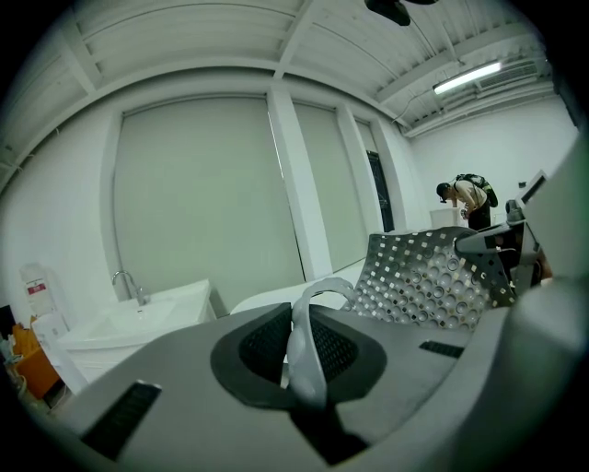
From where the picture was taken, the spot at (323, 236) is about 1.26 m away.
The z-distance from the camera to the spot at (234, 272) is 1.08 m.
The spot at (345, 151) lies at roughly 1.65 m from the camera.
